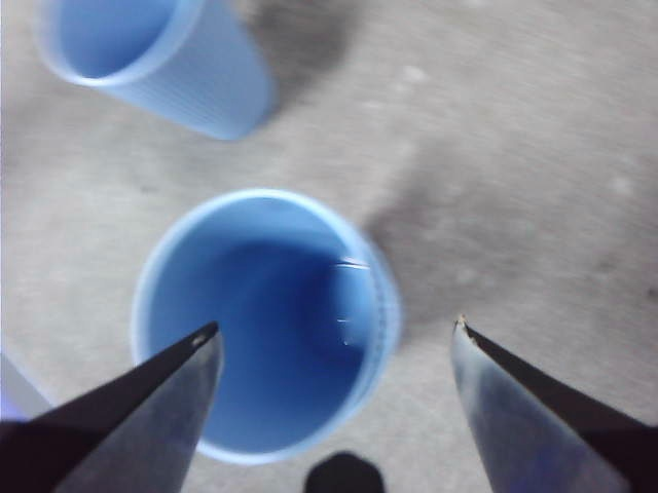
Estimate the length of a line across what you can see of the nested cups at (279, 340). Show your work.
True span ≈ 8.2 cm
Edges: (188, 214), (339, 423)
Apparent span = √((339 − 188)² + (423 − 214)²) = 258 px
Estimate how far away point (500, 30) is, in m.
0.26
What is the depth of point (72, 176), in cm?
33.6
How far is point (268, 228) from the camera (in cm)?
17.6
